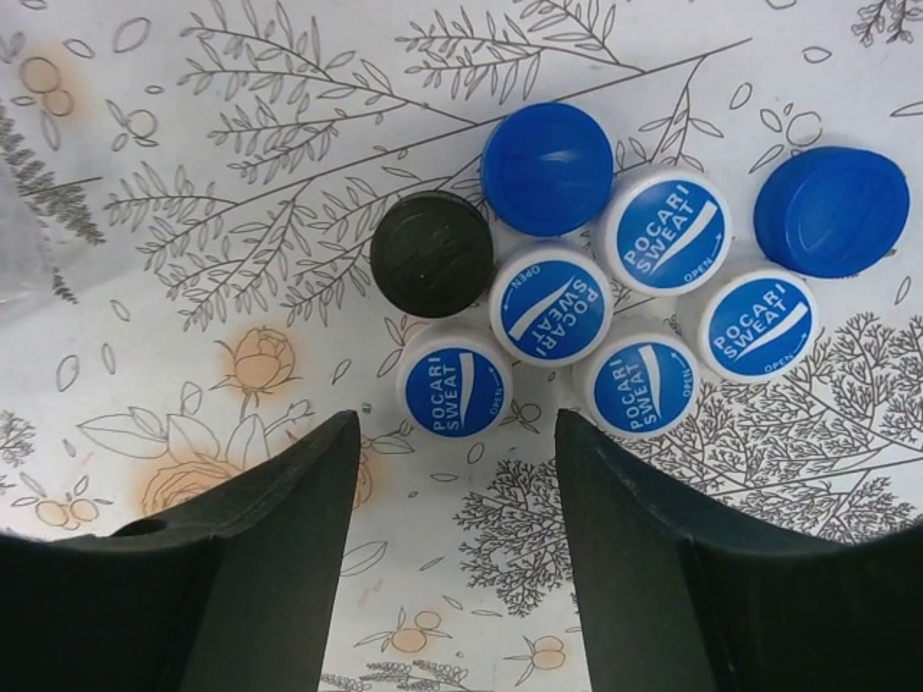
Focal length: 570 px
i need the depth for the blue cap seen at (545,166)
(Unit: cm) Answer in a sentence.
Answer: The z-distance from the camera to the blue cap seen at (545,166) is 12.5 centimeters.
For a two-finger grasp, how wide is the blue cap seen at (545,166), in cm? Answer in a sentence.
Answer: The blue cap seen at (545,166) measures 2.9 centimeters across.
